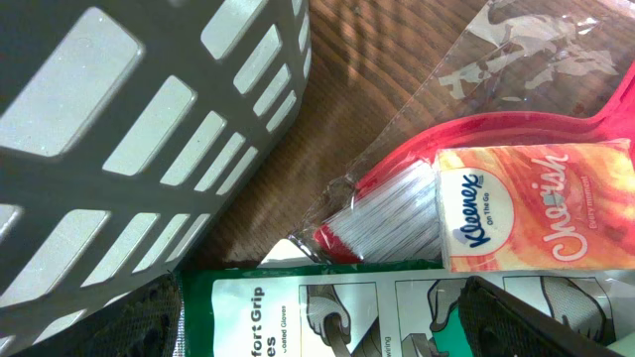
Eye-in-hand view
fingertip-to-glove packet at x=268, y=309 distance (centimeters) = 8.4
